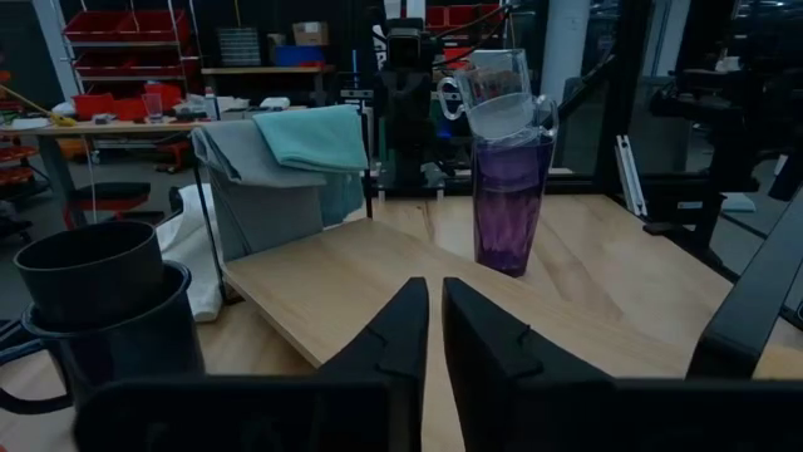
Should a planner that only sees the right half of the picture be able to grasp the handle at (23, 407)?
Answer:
no
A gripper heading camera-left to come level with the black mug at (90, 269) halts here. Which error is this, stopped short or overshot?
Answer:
stopped short
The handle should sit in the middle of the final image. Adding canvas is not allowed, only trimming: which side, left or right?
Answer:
right
